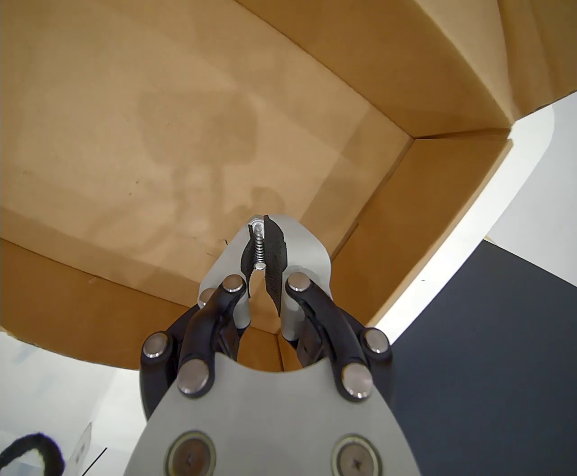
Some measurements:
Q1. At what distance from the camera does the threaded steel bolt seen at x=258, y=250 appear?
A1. 124 mm.

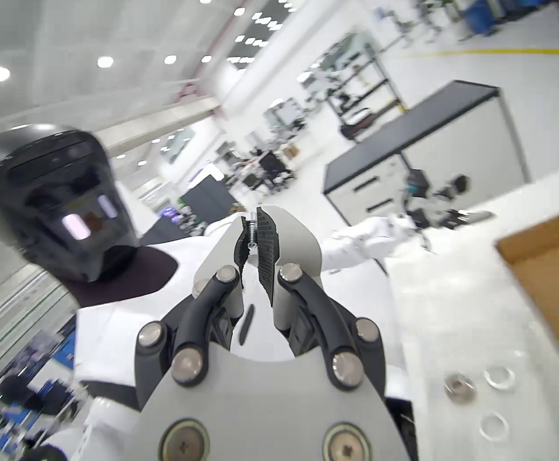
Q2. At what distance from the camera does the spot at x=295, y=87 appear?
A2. 4868 mm.

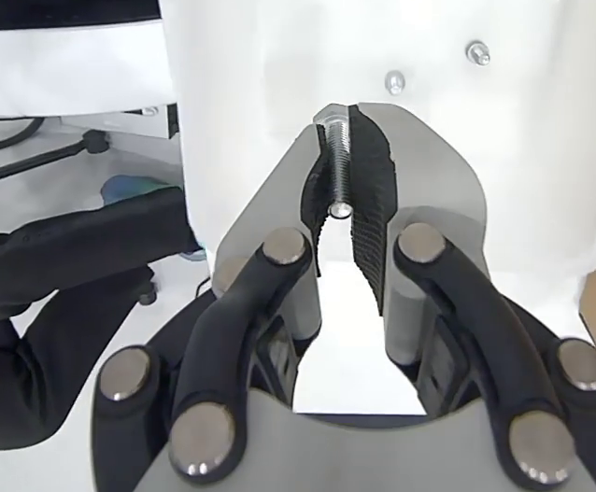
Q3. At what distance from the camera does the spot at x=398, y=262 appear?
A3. 86 mm.

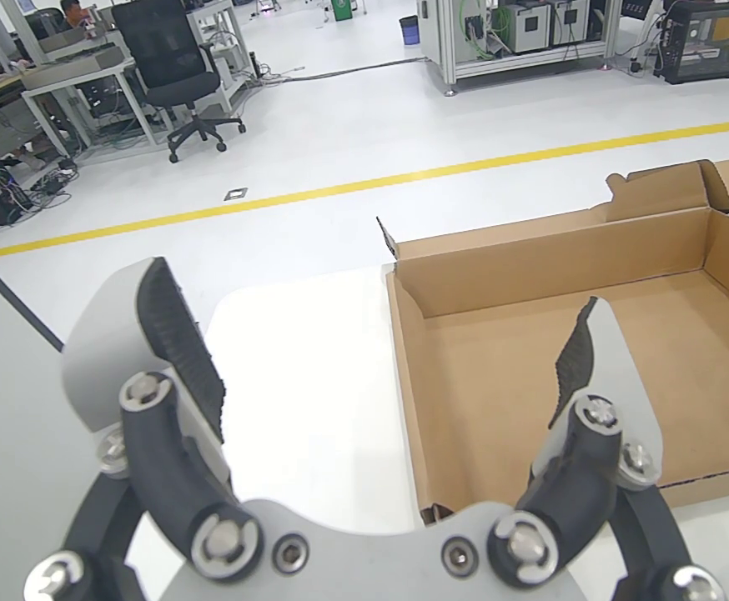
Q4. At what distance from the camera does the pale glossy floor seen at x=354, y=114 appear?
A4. 2850 mm.

